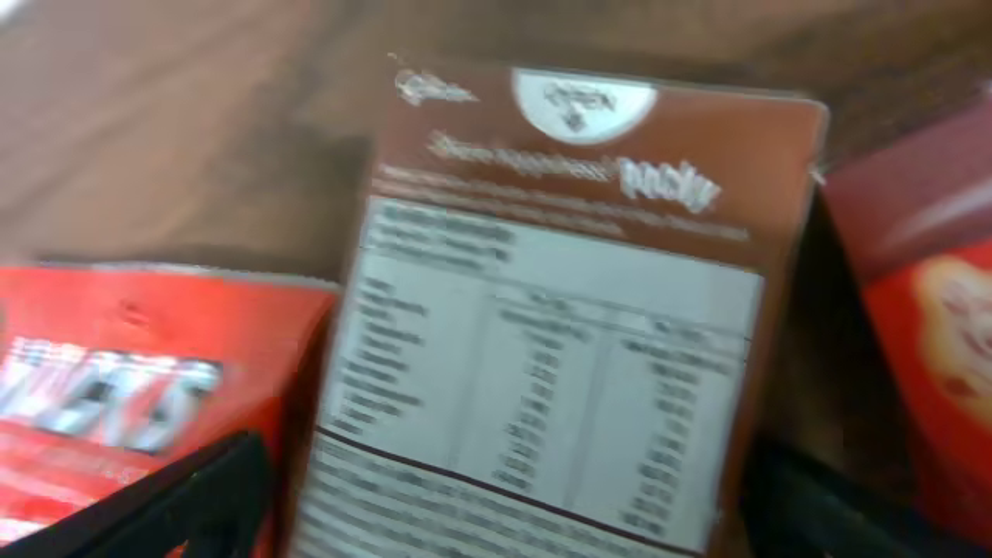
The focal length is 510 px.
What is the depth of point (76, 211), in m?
0.159
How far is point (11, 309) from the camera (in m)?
0.147
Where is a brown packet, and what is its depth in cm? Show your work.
Location: (566, 310)
Edge pixels: (348, 283), (763, 373)
Apparent size = √((763 − 348)² + (373 − 283)²) = 425 px
True size ≈ 7.3 cm
Distance = focal length × true size / apparent size = 510 × 7.3 / 425 = 8.8 cm
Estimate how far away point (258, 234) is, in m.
0.139
